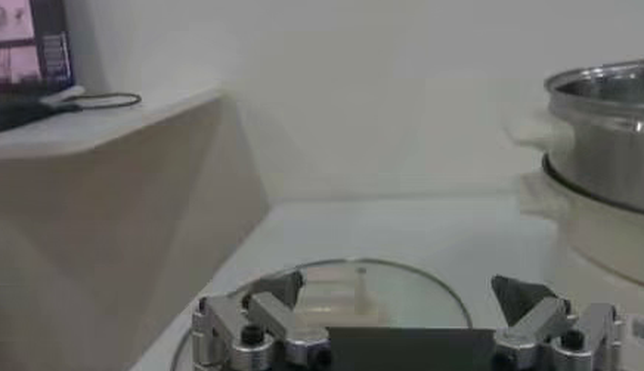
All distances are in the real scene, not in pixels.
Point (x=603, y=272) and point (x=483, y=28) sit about 44.8 centimeters from each other.
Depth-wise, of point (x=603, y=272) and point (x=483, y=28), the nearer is point (x=603, y=272).
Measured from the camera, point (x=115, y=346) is 105.7 centimeters away.
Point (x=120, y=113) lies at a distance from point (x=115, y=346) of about 60.2 centimeters.
